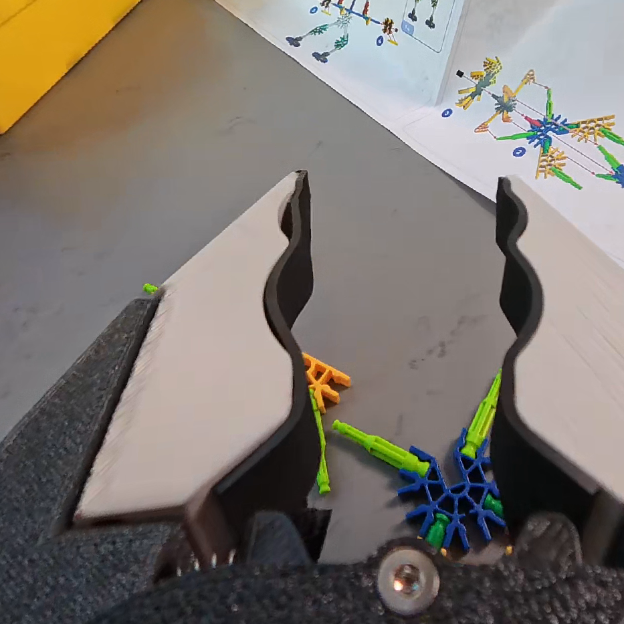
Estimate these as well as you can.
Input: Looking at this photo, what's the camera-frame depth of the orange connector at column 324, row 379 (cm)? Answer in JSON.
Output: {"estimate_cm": 21.5}
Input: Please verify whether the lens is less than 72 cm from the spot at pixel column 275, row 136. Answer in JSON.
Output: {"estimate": true}
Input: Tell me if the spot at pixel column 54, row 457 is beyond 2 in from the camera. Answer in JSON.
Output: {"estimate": true}
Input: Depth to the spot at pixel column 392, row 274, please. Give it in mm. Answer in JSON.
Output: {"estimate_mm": 250}
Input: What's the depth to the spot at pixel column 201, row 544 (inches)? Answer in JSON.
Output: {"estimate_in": 2.8}
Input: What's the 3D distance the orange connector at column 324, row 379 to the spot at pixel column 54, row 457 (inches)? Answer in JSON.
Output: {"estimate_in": 5.6}
